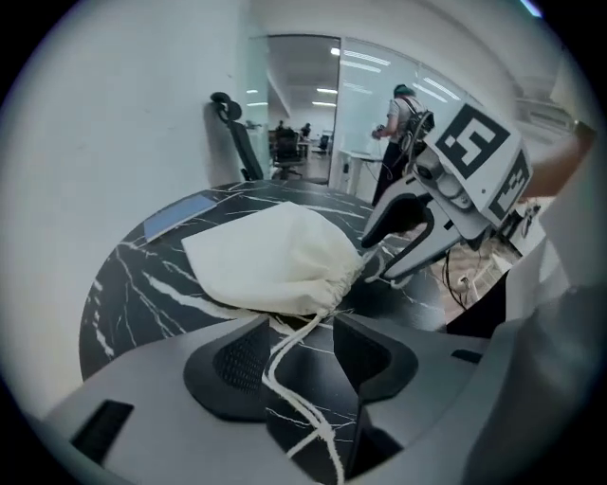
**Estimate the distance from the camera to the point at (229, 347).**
Around 0.05 m

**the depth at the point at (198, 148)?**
Around 0.57 m

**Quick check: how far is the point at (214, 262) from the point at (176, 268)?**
Around 0.08 m

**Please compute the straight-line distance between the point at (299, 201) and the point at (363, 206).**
Around 0.20 m

